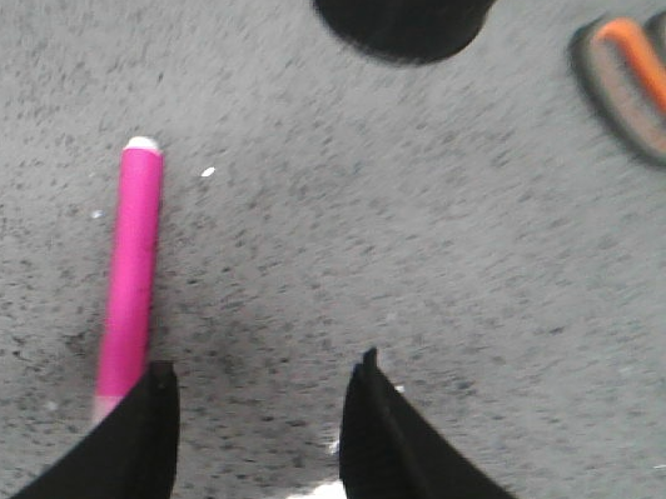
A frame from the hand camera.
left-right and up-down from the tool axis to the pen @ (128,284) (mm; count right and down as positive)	(-49, 26)
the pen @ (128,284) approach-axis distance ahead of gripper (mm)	110
